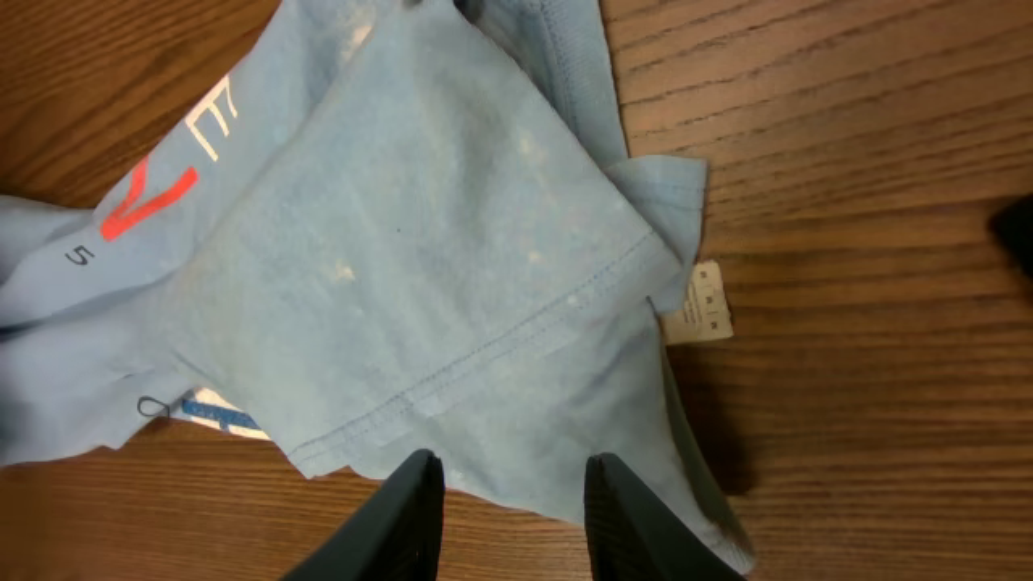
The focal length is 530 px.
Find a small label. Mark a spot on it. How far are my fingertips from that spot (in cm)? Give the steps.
Where the fingertips would meet: at (510, 480), depth ≈ 9.5 cm
Small label: at (701, 323), depth ≈ 18.0 cm
Ahead = object depth - fingertip depth = 18.0 - 9.5 = 8.5 cm
Right of the fingertips ≈ 6.6 cm
Down from the fingertips ≈ -2.3 cm
Straight-line distance = sqrt(ahead^2 + right^2 + down^2) = sqrt(8.5^2 + 6.6^2 + (-2.3)^2) = 11.0 cm
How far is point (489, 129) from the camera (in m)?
0.167
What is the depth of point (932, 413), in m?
0.162
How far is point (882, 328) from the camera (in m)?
0.162
